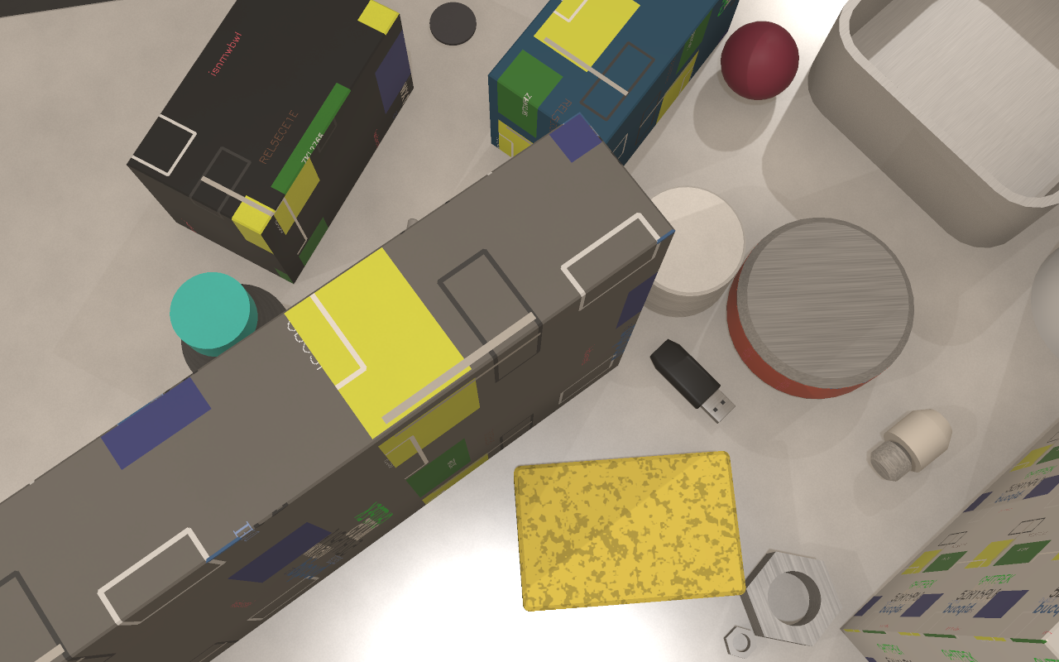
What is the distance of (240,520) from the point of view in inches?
12.87

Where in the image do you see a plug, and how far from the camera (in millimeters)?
(691, 380), 538 millimeters

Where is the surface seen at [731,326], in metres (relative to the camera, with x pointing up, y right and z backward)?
(0.002, 0.100, -0.540)

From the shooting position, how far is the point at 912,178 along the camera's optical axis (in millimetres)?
557

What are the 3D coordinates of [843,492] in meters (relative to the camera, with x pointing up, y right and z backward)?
(-0.079, 0.153, -0.533)

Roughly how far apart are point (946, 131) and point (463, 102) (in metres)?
0.255

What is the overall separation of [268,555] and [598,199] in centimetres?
16.6

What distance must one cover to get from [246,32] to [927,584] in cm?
38.9

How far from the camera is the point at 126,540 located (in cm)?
32.5

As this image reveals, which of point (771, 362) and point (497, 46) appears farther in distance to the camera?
point (497, 46)

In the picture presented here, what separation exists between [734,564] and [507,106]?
0.772ft

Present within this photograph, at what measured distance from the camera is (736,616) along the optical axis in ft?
1.698

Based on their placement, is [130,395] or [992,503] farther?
[130,395]

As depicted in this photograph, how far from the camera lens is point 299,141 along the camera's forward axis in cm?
49.1

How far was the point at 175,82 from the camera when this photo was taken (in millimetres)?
582

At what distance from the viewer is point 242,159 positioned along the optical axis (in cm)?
48.9

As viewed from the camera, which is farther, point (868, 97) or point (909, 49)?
point (909, 49)

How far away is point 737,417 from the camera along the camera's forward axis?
0.541 meters

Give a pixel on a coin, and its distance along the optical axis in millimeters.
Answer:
(452,23), 590 millimeters
